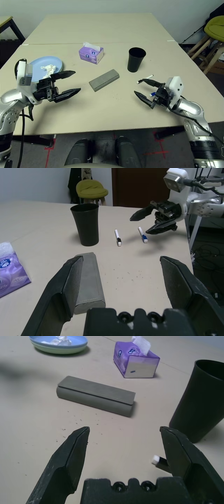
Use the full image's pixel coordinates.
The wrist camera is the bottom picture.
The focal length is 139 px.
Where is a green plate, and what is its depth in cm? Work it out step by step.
Pixel: (52, 349)
Opposite edges: (35, 347), (83, 350)
Size in the image = √((83 - 35)² + (350 - 347)²) = 48 px
True size ≈ 14.5 cm
Depth = focal length · true size / size in the image = 139 · 14.5 / 48 = 42.0 cm
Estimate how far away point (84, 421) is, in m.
0.239
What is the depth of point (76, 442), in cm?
9.5
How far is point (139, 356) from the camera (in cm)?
35.2
